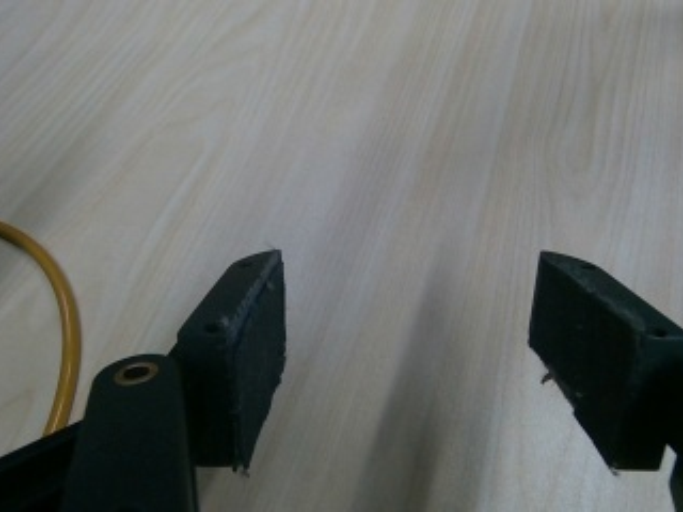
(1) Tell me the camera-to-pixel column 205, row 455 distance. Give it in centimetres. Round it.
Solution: 8 centimeters
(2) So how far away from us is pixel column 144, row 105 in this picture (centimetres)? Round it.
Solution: 23 centimeters
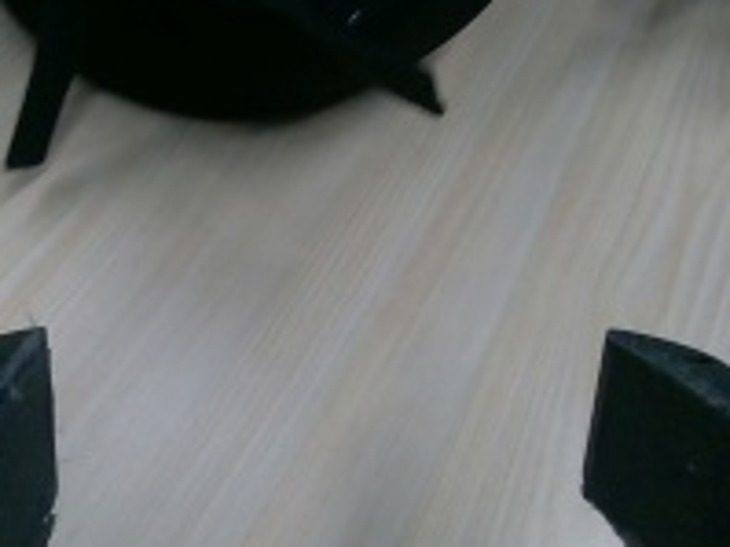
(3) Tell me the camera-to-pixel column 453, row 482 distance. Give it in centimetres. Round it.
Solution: 19 centimeters
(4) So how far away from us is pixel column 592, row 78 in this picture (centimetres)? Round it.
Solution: 29 centimeters
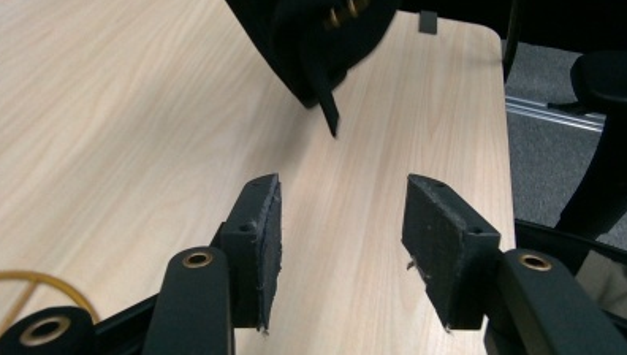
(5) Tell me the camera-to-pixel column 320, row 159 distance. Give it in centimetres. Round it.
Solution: 28 centimeters
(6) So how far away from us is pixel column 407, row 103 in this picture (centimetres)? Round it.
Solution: 33 centimeters
